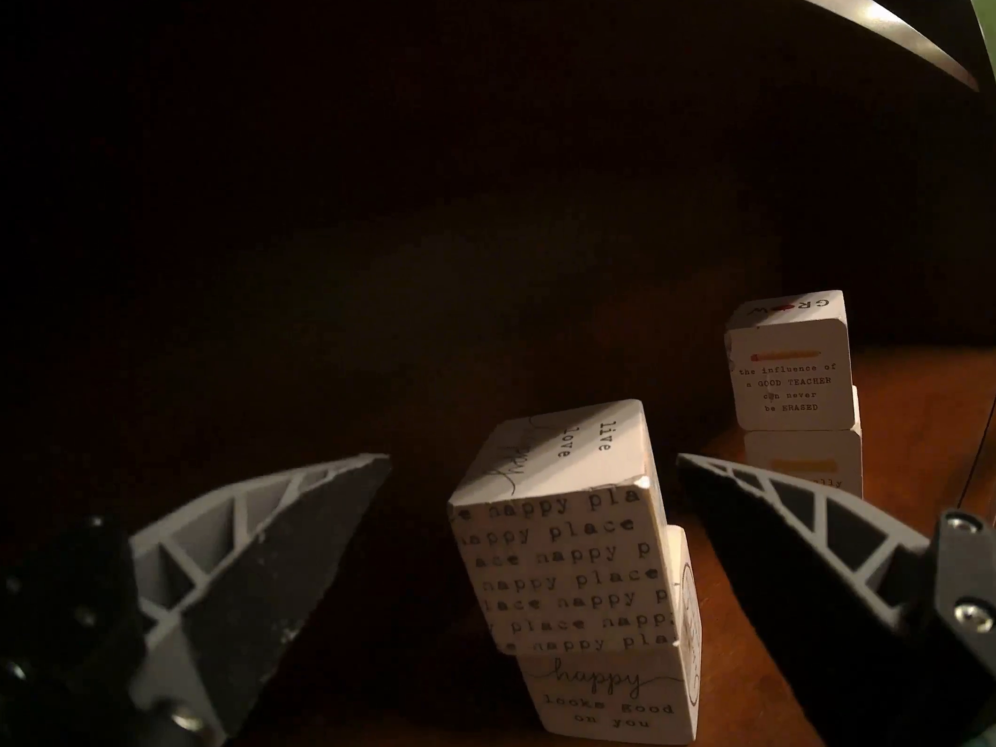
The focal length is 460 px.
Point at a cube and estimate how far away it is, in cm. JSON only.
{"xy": [556, 510], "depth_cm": 15.9}
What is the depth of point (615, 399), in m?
0.45
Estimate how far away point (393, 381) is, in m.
0.33
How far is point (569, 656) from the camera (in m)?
0.19
